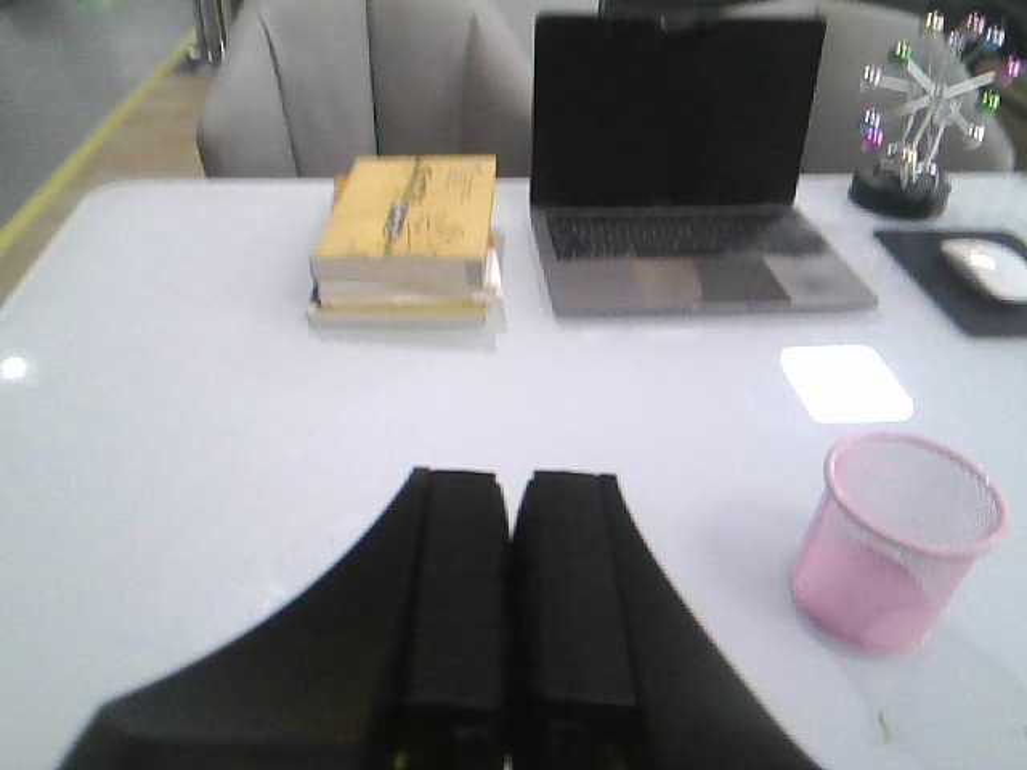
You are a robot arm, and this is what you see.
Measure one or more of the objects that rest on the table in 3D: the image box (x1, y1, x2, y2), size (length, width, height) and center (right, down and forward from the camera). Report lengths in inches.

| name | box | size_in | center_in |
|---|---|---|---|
| pink cup | [790, 432, 1008, 653] | [3.3, 3.2, 3.9] | [8.1, 3.6, 17.6] |

